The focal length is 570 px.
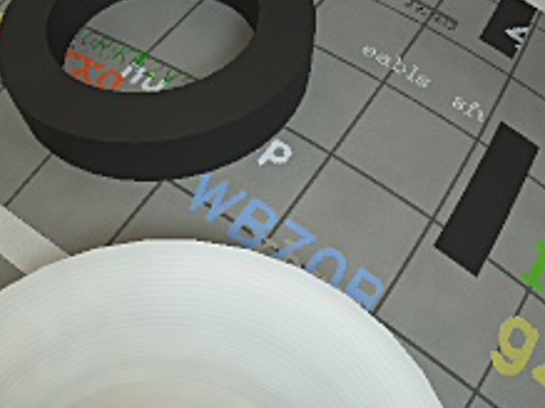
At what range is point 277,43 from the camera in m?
0.185

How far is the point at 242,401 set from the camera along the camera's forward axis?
0.151 meters

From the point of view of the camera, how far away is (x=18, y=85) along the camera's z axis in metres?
0.174

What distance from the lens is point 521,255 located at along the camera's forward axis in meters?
0.183

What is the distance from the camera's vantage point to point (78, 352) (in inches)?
5.87
